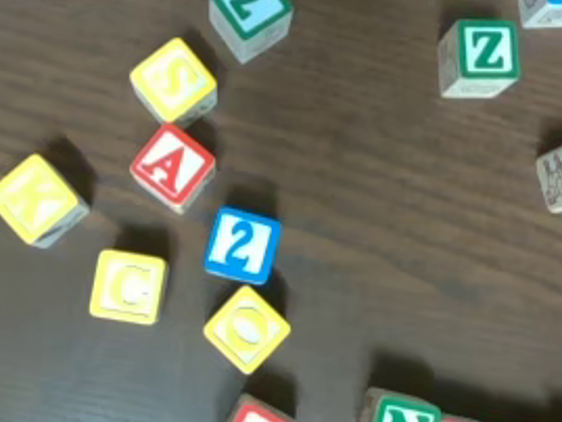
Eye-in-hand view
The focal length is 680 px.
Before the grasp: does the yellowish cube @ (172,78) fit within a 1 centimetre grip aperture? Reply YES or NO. NO
